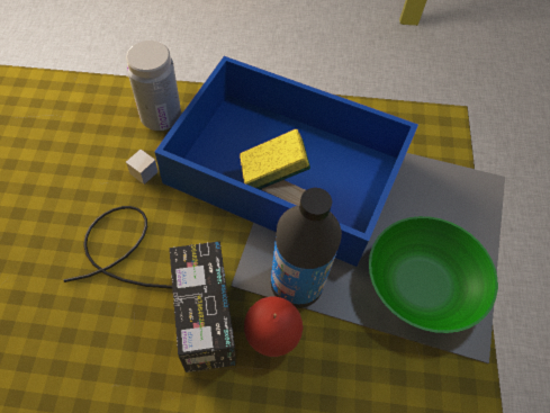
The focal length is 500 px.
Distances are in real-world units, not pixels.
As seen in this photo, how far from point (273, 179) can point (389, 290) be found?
208 mm

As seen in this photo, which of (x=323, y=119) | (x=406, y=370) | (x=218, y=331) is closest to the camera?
(x=218, y=331)

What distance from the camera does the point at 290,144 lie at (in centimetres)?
67.6

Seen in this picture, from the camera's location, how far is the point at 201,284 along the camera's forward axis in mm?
568

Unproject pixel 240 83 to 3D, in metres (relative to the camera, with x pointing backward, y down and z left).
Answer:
(-0.784, -0.189, 0.055)

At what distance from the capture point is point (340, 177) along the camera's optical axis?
2.443 feet

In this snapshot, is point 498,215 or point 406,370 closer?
point 406,370

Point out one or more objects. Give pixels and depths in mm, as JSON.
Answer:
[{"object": "bowl", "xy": [433, 275], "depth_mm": 670}, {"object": "jar", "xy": [153, 84], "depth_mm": 691}, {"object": "bottle", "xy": [305, 249], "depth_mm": 511}]

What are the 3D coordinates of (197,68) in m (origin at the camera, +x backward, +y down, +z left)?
(-1.940, -0.530, 0.300)

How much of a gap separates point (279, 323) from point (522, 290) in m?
1.211

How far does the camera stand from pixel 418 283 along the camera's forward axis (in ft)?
2.175

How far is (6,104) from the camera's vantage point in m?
0.794

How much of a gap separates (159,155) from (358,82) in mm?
1409

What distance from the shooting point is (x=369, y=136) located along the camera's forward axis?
75.6 cm

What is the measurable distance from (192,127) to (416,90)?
1391mm

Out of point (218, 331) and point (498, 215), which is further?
point (498, 215)

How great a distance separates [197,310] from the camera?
1.809ft

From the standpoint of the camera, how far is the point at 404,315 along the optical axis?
0.622 metres
